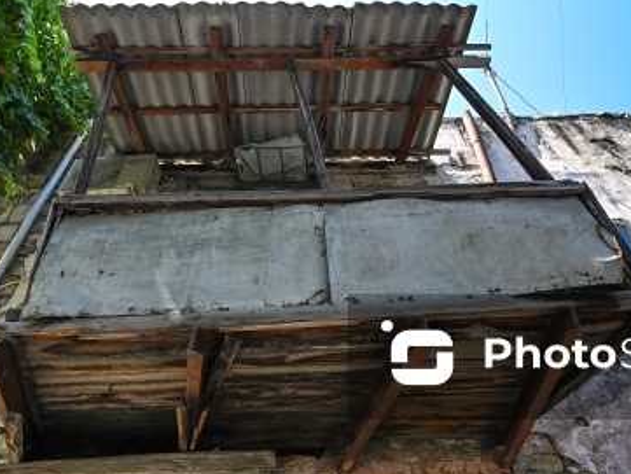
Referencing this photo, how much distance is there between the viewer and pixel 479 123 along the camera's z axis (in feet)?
25.7

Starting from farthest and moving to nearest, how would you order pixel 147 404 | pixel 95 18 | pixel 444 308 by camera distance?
1. pixel 95 18
2. pixel 147 404
3. pixel 444 308

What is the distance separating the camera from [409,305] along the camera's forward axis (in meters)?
3.07

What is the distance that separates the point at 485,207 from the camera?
3531mm

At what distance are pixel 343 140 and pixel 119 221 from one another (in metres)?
3.46

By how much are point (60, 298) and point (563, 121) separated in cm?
787

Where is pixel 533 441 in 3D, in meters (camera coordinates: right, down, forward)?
(1.91, 1.78, 4.48)

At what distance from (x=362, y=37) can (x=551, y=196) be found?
7.99 ft

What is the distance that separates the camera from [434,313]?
119 inches

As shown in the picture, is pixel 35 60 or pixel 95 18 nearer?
pixel 95 18

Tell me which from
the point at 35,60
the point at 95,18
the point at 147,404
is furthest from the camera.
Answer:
the point at 35,60

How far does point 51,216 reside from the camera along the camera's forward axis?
11.2ft

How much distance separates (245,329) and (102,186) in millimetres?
3370

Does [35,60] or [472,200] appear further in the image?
[35,60]

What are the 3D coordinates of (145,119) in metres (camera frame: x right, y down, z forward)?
(-1.93, -1.33, 5.65)

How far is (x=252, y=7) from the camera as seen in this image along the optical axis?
456 cm

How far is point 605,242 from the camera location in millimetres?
3377

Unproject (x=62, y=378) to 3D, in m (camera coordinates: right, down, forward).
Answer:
(-1.73, 0.96, 3.41)

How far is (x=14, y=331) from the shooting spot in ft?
9.70

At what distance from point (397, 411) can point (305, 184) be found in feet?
10.3

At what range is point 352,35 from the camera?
4.89 metres

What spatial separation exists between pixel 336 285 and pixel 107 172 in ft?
12.2
